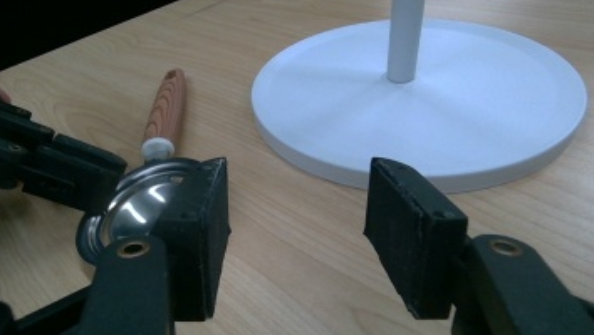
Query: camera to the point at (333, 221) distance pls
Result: About 17.7 cm
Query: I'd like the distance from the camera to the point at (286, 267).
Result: About 16.0 cm
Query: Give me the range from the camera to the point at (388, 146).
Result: About 20.1 cm
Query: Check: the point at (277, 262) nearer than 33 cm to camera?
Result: Yes
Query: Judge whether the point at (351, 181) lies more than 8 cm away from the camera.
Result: Yes
